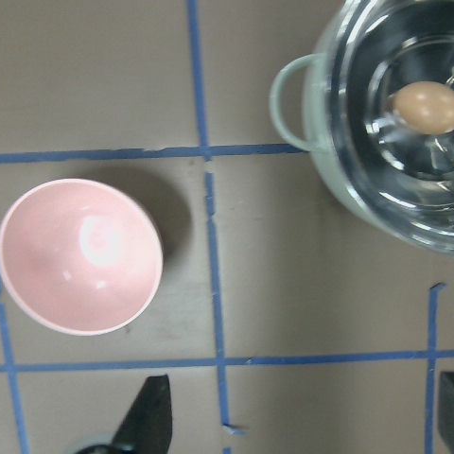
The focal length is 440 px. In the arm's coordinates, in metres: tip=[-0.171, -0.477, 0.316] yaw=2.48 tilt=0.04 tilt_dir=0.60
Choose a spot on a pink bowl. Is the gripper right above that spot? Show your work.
Pink bowl: pixel (78, 246)
Going straight down, the gripper lands at: (284, 239)
Error right in the picture: about -0.215 m
Error up in the picture: about 0.000 m
Picture right, in the arm's axes = (cos(yaw), sin(yaw)) = (cos(2.48), sin(2.48)) = (-0.789, 0.614)
Picture up, in the arm's axes = (-sin(yaw), cos(yaw)) = (-0.614, -0.789)
Move = error right * picture right + error up * picture up = -0.215 * (-0.789, 0.614) + 0.000 * (-0.614, -0.789) = (0.170, -0.132) m
Target = tip + move = (-0.171, -0.477) + (0.170, -0.132) = (-0.001, -0.609) m
Length of the move = sqrt(0.170^2 + (-0.132)^2) = 0.215 m
Lined up (within 0.02 m)? 0.215 >= 0.02, so no
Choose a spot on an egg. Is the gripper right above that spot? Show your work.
Egg: pixel (431, 109)
Going straight down, the gripper lands at: (284, 239)
Error right in the picture: about 0.121 m
Error up in the picture: about 0.121 m
Picture right, in the arm's axes = (cos(yaw), sin(yaw)) = (cos(2.48), sin(2.48)) = (-0.789, 0.614)
Picture up, in the arm's axes = (-sin(yaw), cos(yaw)) = (-0.614, -0.789)
Move = error right * picture right + error up * picture up = 0.121 * (-0.789, 0.614) + 0.121 * (-0.614, -0.789) = (-0.170, -0.021) m
Target = tip + move = (-0.171, -0.477) + (-0.170, -0.021) = (-0.341, -0.498) m
Length of the move = sqrt((-0.170)^2 + (-0.021)^2) = 0.171 m
Lined up (within 0.02 m)? 0.171 >= 0.02, so no
